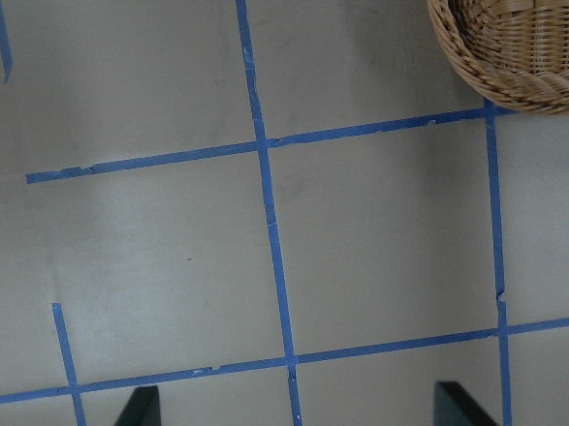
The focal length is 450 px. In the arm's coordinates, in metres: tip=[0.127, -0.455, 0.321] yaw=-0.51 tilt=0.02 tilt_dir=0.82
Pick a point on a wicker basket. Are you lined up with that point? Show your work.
Wicker basket: at (505, 58)
Spot straight below the gripper: (272, 263)
Offset right in the image: about 0.230 m
Offset up in the image: about 0.201 m
Image right, in the arm's axes = (cos(yaw), sin(yaw)) = (cos(-0.51), sin(-0.51)) = (0.873, -0.488)
Image up, in the arm's axes = (-sin(yaw), cos(yaw)) = (0.488, 0.873)
Move = offset right * image right + offset up * image up = 0.230 * (0.873, -0.488) + 0.201 * (0.488, 0.873) = (0.299, 0.063) m
New position = tip + move = (0.127, -0.455) + (0.299, 0.063) = (0.426, -0.392) m
Distance to move = sqrt(0.299^2 + 0.063^2) = 0.306 m
Lined up (within 0.02 m)? 0.306 >= 0.02, so no
